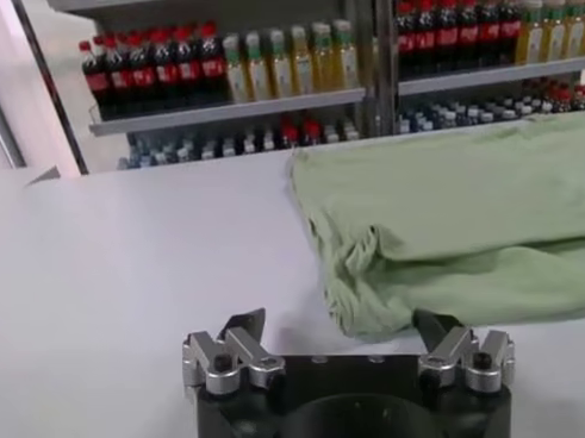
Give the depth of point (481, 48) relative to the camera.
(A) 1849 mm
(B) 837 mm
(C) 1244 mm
C
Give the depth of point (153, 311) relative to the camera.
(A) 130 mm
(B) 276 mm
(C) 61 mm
B
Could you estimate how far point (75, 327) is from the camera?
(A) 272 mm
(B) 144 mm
A
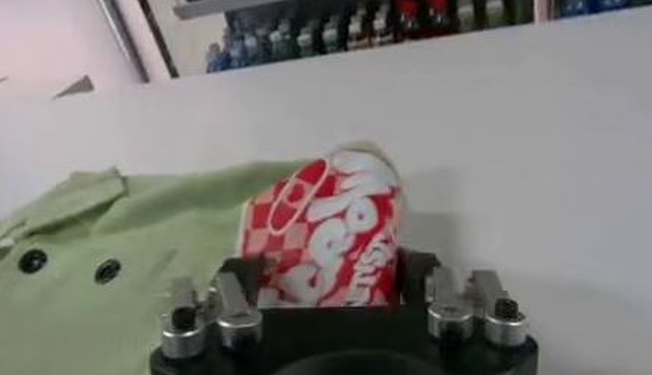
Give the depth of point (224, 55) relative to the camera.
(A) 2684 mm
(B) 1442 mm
B
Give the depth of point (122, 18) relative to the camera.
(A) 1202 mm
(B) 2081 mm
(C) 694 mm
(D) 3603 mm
B
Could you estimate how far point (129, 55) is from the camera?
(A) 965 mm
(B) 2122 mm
B
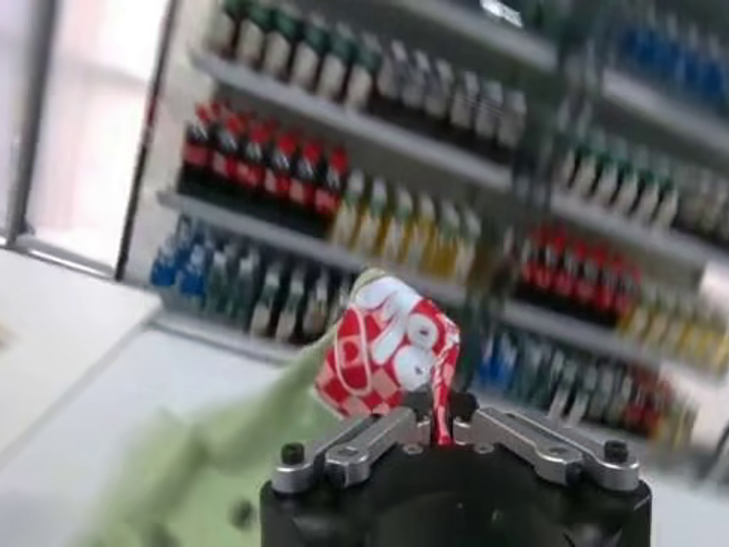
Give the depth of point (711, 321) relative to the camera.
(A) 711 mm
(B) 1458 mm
B
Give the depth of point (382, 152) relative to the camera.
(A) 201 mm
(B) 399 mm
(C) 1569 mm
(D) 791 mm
C
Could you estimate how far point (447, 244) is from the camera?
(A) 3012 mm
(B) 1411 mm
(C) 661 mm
B
